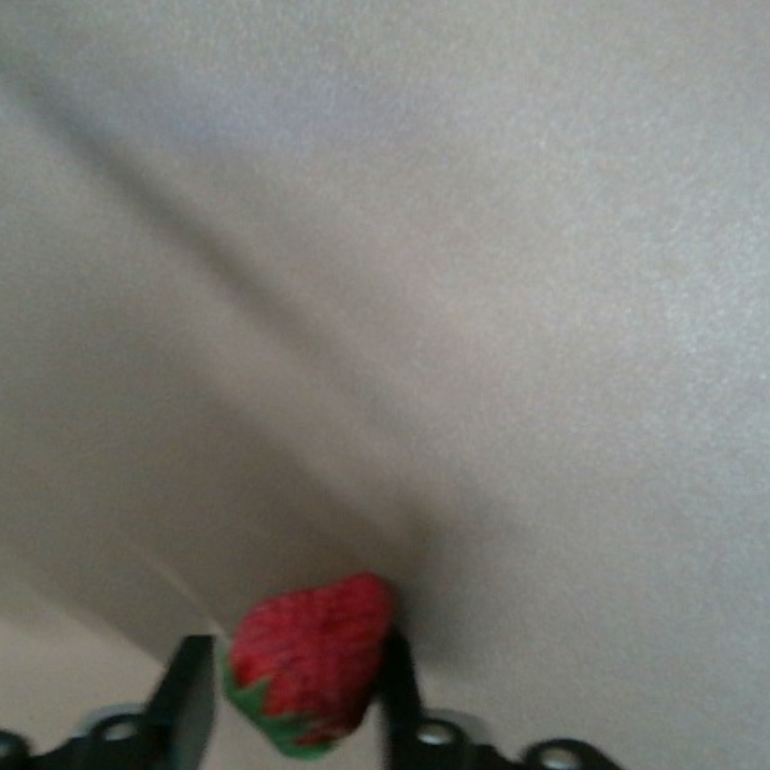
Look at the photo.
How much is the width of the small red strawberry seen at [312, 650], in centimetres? 4 centimetres
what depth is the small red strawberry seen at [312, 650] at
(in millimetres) 132 millimetres
